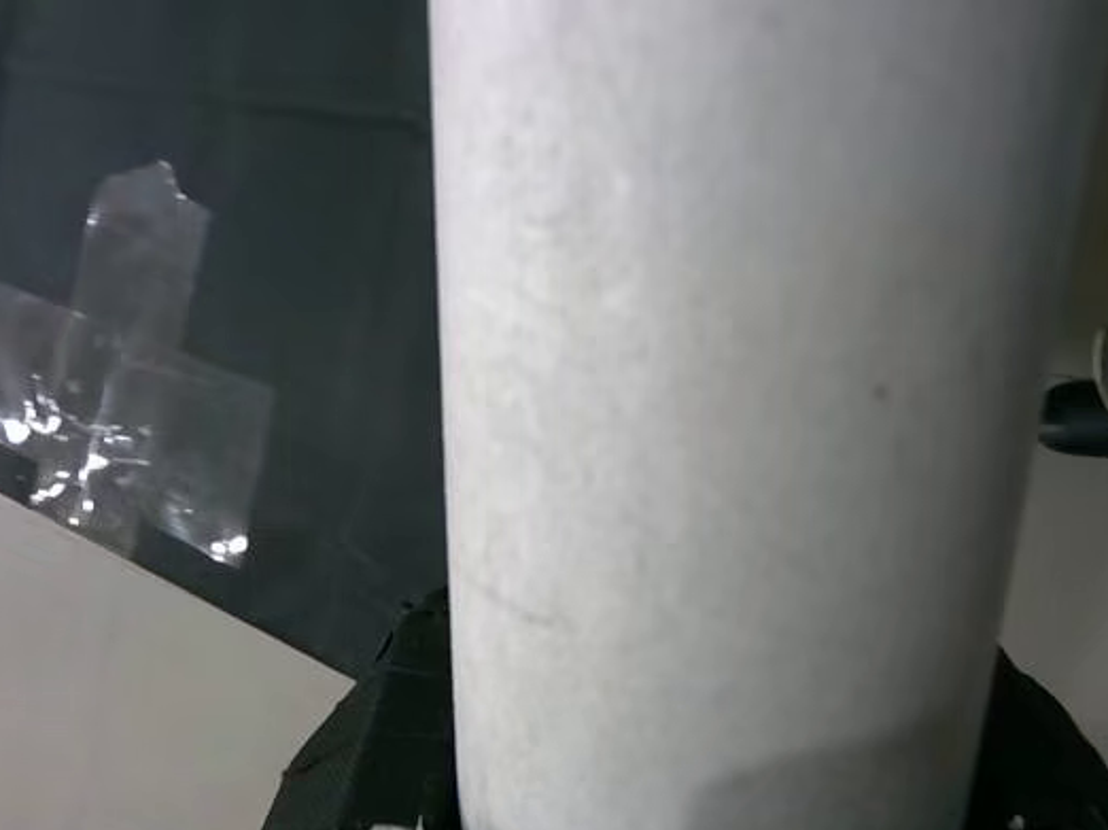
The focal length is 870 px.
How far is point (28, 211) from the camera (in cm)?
33.6
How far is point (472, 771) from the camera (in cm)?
6.1
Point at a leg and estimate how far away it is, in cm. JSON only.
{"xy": [746, 427], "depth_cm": 4.9}
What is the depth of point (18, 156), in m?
0.338
